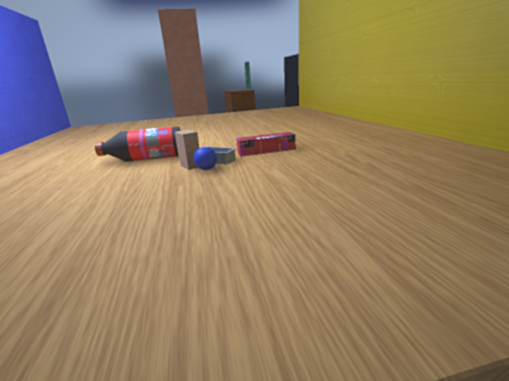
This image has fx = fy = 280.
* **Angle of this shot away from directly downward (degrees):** 68
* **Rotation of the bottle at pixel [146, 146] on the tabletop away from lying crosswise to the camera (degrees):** 11
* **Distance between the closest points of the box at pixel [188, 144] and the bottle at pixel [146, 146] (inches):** 1.9
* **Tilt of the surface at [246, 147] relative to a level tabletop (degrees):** 90
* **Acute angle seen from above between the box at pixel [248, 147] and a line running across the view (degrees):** 14
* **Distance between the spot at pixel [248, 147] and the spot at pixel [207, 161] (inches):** 4.8
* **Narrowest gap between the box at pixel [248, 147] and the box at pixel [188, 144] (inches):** 3.6
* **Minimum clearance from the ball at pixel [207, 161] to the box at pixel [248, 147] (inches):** 2.9
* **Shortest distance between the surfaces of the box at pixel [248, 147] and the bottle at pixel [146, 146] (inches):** 4.7
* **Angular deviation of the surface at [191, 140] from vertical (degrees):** 0
